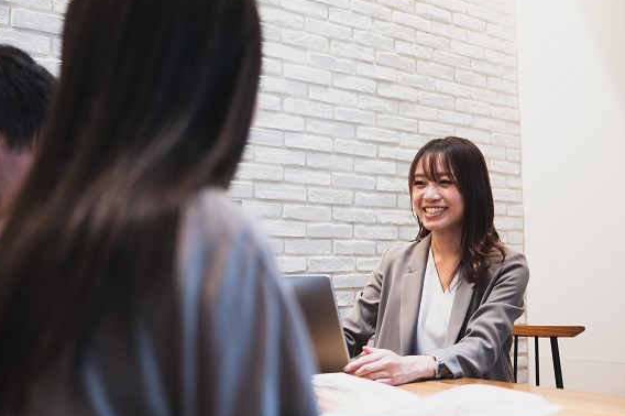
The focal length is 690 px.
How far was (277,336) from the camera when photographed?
1.57 ft

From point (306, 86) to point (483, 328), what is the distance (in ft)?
4.47

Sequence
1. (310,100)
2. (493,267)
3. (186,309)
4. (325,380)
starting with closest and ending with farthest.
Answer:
(186,309) < (325,380) < (493,267) < (310,100)

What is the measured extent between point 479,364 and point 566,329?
2.30 ft

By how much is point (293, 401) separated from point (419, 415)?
22.7 inches

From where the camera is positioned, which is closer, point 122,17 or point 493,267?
point 122,17

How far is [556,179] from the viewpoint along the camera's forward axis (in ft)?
12.3

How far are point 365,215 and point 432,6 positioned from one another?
1127 mm

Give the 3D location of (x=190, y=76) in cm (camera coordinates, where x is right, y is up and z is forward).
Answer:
(-9, 10, 52)

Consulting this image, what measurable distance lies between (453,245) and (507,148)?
5.47ft

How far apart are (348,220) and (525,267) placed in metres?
1.05

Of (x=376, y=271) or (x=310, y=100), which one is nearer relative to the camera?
(x=376, y=271)

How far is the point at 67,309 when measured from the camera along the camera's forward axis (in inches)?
17.9

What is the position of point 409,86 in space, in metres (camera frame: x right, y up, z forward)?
(0.46, 0.57, 3.23)

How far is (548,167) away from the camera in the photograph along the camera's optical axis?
12.3ft

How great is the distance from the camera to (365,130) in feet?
10.00

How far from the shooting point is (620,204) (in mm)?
3709

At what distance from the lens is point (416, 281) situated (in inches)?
83.7

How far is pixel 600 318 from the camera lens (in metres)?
3.69

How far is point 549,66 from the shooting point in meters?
3.78

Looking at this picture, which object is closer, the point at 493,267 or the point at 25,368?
the point at 25,368

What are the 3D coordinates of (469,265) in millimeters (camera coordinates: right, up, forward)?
(470, -173, 2070)

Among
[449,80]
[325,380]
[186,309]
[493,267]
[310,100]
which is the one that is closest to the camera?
[186,309]
